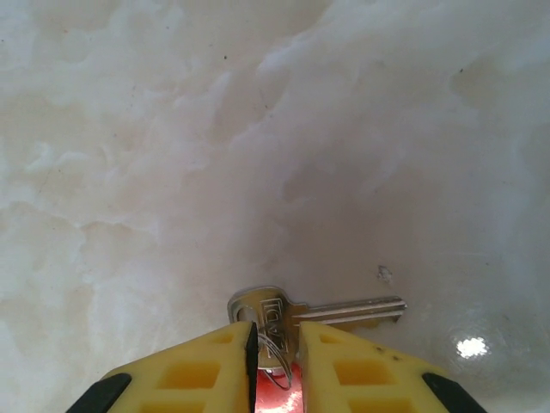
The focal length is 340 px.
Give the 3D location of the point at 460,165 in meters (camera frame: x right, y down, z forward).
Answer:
(0.050, -0.012, 0.090)

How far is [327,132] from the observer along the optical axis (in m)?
0.097

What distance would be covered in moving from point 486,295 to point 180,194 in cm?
9.3

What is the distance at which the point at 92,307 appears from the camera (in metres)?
0.116

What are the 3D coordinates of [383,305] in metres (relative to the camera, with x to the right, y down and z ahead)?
(0.031, 0.027, 0.097)

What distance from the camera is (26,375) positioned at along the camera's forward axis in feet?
0.408

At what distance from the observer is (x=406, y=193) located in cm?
9.4

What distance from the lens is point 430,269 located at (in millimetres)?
94

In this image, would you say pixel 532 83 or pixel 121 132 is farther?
pixel 121 132

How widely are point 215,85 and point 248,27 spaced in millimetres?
19

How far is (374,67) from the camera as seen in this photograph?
0.093 metres

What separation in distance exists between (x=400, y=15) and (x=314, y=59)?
0.025 metres

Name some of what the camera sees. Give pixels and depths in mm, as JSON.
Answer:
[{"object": "table", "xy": [172, 129], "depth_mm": 106}, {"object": "keys", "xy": [331, 311], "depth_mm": 100}]

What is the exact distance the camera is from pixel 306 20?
0.096 metres

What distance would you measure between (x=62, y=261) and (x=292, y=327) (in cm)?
8.3

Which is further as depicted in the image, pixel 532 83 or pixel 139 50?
pixel 139 50

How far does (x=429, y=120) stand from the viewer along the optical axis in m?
0.091
